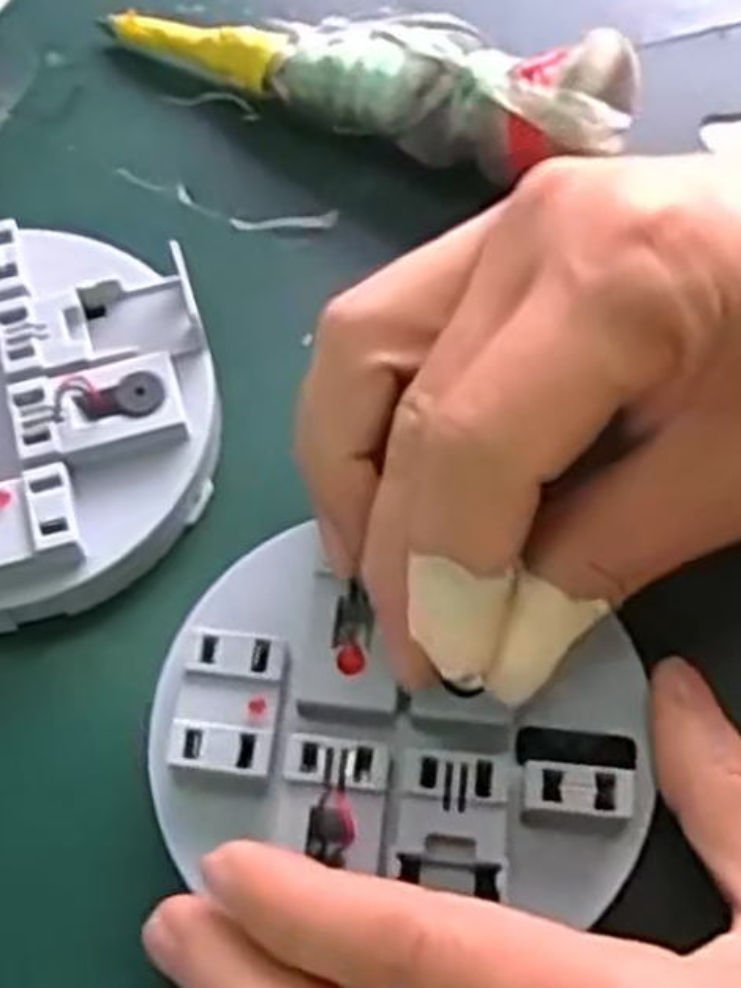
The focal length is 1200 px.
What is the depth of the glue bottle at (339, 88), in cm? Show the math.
Opposite edges: (109, 35), (639, 78)
Physical size ≈ 14.4 cm
Size in pixels = √((639 - 109)² + (78 - 35)²) = 532 px
Depth = focal length × physical size / size in pixels = 1200 × 14.4 / 532 = 32.5 cm
